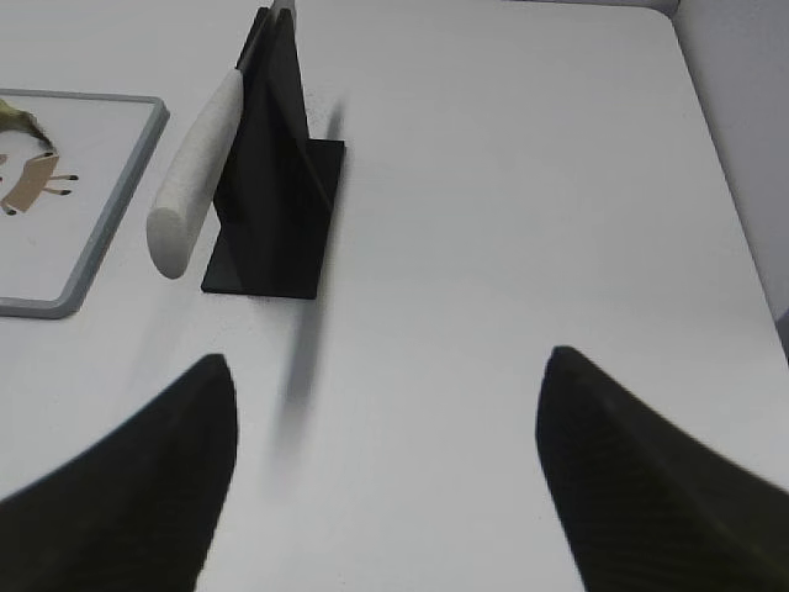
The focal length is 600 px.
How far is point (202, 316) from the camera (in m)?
0.405
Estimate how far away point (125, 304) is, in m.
0.411
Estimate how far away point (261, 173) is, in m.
0.368
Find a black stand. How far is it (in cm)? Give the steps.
Position in the image: (280, 175)
Edges: (257, 295), (298, 67)
Size in pixels = sqrt((298 - 257)^2 + (295 - 67)^2) = 232 px
Real size ≈ 17.0 cm
Depth = focal length * real size / size in pixels = 600 * 17.0 / 232 = 44.0 cm
